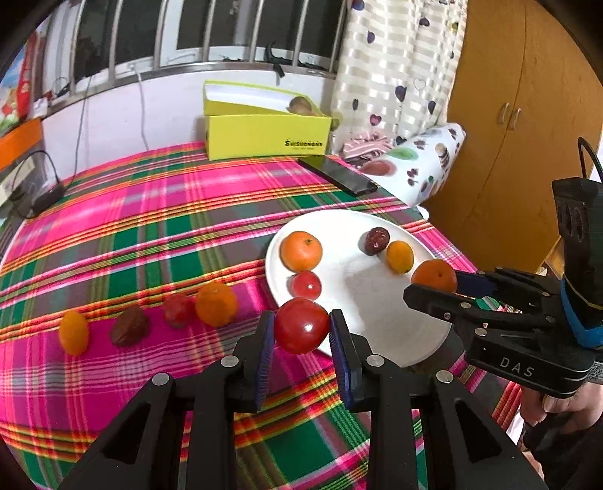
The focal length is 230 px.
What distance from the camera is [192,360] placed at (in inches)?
6.01

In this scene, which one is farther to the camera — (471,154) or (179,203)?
(471,154)

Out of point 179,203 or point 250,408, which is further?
point 179,203

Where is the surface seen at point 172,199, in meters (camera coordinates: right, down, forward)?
(-0.190, -0.084, 0.300)

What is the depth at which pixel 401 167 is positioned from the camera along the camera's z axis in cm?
53.8

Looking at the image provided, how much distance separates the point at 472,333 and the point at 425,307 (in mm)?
48

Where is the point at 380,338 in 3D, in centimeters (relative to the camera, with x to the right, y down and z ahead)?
(6.9, 7.2, 18.7)

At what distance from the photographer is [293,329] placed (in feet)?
0.350

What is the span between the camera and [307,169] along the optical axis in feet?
1.423

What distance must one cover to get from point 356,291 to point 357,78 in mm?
691

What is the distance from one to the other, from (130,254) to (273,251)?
0.558ft

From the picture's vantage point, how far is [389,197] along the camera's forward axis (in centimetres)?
40.0

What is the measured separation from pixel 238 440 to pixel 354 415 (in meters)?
0.085

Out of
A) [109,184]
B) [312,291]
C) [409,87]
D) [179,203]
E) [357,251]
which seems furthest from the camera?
[409,87]

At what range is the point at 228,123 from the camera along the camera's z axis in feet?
1.237

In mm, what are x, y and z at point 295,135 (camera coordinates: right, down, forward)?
(-12, -260, 453)

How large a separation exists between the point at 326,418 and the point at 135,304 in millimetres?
191

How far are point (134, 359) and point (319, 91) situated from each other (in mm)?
830

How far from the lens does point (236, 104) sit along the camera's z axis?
1.159 ft

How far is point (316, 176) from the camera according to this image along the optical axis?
414mm

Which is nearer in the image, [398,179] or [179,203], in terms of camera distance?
[179,203]

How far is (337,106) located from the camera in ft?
2.009

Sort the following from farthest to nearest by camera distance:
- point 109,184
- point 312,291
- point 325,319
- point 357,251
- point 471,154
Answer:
point 471,154 > point 109,184 > point 357,251 > point 312,291 > point 325,319
